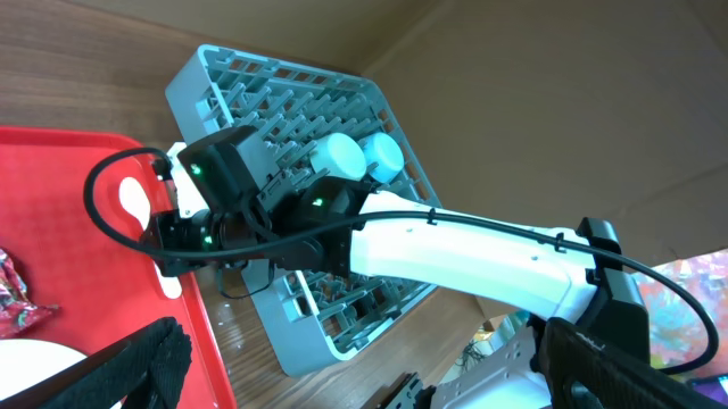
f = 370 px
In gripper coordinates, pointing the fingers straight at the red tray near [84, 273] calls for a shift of 29.7 centimeters left and 16.3 centimeters down.
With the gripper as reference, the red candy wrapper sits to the left.
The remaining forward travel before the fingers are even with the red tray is 24.5 centimeters.
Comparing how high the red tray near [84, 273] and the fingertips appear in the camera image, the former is higher.
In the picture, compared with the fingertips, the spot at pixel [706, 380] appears lower.
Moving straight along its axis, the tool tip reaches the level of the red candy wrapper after 17.5 centimeters.
